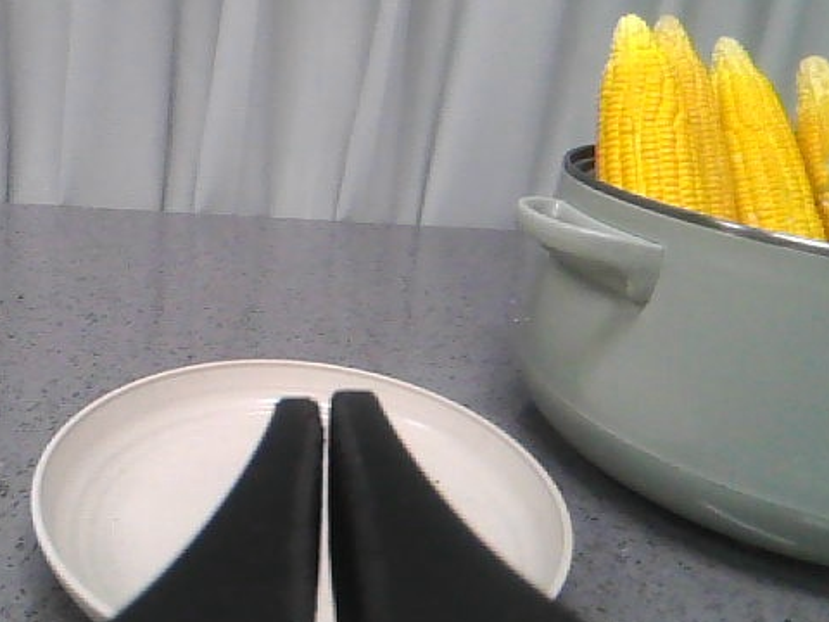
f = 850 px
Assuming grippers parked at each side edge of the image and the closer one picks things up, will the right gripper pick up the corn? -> yes
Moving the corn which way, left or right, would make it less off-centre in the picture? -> left
